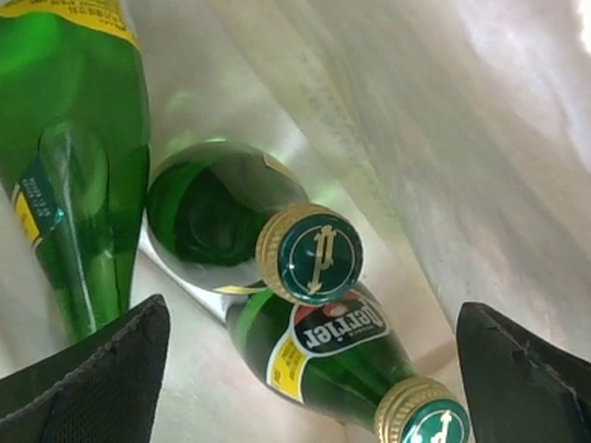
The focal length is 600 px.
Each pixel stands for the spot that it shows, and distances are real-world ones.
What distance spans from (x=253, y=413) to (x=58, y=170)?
0.18 meters

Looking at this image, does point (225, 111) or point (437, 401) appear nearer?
point (437, 401)

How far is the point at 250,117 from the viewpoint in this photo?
1.093ft

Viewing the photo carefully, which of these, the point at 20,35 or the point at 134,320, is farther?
the point at 20,35

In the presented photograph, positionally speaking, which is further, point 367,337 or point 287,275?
point 367,337

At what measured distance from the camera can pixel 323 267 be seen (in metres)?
0.16

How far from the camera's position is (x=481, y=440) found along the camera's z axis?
0.13 metres

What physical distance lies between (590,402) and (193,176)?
0.548ft

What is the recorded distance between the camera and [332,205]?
13.57 inches

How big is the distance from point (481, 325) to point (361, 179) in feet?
0.67

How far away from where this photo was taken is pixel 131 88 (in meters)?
0.25

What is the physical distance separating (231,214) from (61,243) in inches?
2.86

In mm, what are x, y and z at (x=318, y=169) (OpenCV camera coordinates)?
(14, -30, 343)

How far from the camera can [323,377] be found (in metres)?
0.22

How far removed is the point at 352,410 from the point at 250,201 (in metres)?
0.08

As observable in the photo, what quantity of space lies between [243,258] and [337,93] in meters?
0.12

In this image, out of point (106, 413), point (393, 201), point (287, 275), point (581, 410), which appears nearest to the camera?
point (581, 410)

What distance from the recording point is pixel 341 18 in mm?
229

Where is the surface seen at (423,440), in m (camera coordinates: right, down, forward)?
(0.038, 0.065, 0.172)

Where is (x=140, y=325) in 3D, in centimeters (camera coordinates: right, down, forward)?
(-3.3, 2.2, 12.7)

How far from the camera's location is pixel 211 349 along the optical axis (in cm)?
32.9

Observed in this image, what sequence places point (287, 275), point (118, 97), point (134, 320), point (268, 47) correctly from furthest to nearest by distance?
point (268, 47)
point (118, 97)
point (287, 275)
point (134, 320)

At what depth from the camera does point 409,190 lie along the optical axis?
25.8 centimetres
